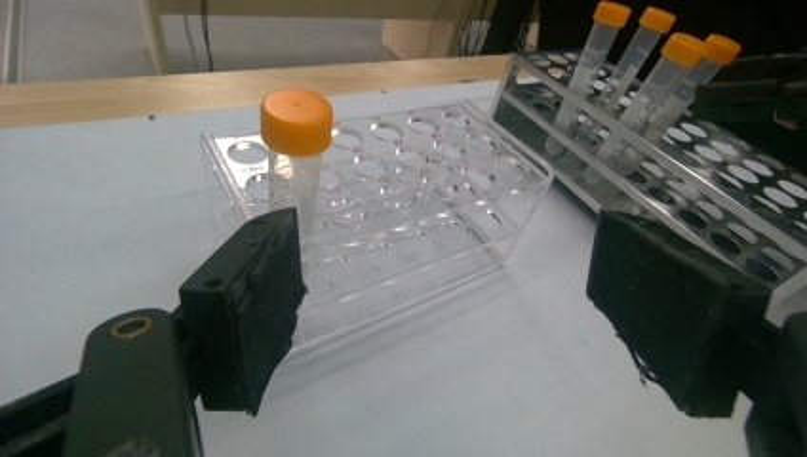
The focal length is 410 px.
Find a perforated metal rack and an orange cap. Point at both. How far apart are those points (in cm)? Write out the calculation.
Perforated metal rack: pixel (705, 183), depth ≈ 24.0 cm
Orange cap: pixel (295, 109), depth ≈ 11.7 cm
Offset in the image plane ≈ 20.9 cm
Depth offset = 24.0 − 11.7 = 12.3 cm
Straight-line distance = √(offset in the image plane² + depth offset²) = √(20.9² + 12.3²) = 24.3 cm
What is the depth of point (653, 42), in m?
0.30
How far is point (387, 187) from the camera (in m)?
0.18
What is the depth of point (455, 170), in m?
0.20
